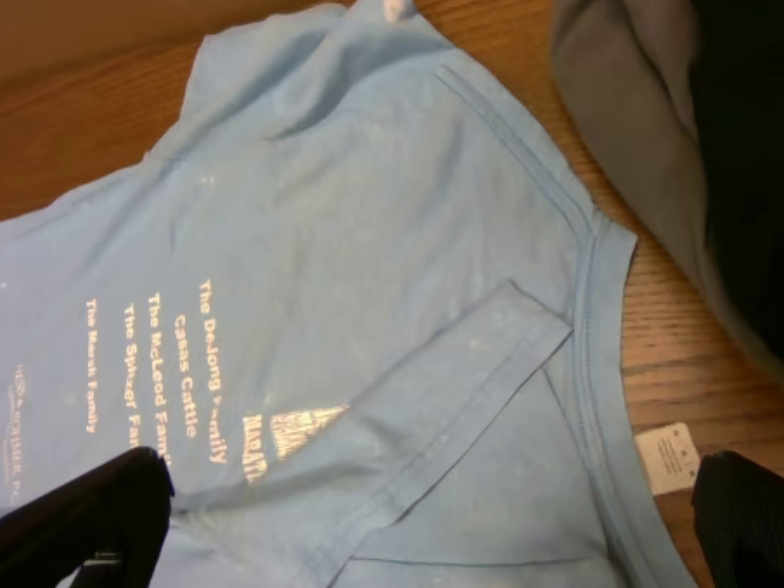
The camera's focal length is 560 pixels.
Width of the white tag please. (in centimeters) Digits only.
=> 2.3
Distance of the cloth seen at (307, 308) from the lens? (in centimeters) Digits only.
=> 32.3
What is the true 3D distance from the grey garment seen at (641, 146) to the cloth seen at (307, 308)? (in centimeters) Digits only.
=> 19.6
